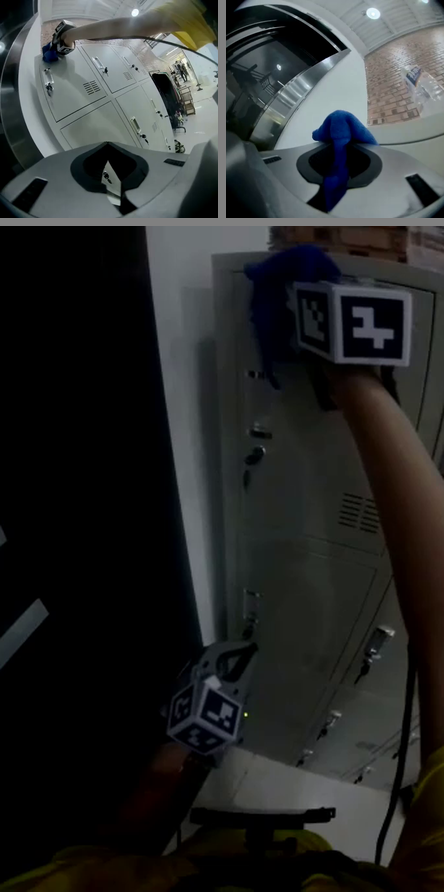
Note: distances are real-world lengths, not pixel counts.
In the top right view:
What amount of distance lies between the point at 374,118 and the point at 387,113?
12.8cm

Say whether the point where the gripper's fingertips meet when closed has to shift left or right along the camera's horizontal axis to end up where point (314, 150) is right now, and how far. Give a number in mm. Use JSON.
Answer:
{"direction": "left", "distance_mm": 25}

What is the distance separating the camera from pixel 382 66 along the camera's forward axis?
0.86 meters

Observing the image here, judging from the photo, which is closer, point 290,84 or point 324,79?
point 290,84

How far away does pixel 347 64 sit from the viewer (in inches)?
25.86

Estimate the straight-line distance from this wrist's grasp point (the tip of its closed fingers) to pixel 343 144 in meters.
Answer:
0.02

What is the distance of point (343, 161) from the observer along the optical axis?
3.27 inches

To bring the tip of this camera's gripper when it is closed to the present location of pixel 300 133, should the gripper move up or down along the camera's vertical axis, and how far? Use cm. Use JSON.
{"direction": "down", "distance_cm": 2.6}

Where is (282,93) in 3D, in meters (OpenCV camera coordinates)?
(-0.169, -0.047, 0.174)

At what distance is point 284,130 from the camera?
0.524 feet

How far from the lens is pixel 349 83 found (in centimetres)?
51.9

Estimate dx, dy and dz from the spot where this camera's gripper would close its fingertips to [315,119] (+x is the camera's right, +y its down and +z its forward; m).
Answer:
(-0.077, -0.012, 0.135)

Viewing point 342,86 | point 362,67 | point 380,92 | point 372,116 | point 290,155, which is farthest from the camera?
point 362,67

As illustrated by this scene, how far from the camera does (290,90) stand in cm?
19.4

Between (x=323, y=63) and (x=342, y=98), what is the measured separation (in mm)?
247

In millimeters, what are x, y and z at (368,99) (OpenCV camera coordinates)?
(416, -126, 734)

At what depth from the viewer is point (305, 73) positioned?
0.24 meters

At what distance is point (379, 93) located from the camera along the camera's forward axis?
63.6cm

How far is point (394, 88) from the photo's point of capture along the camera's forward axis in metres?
0.50

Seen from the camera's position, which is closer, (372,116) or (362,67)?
(372,116)

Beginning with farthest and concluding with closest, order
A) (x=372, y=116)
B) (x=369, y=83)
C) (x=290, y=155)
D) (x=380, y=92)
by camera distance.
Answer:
(x=369, y=83), (x=380, y=92), (x=372, y=116), (x=290, y=155)

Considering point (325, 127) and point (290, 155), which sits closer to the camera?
point (290, 155)

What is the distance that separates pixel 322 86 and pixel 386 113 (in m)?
0.56

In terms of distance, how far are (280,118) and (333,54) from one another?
1.908 ft

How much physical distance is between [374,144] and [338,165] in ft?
0.21

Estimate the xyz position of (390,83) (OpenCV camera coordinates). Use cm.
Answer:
(64.9, -30.1, 57.1)

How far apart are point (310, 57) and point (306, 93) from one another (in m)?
0.70
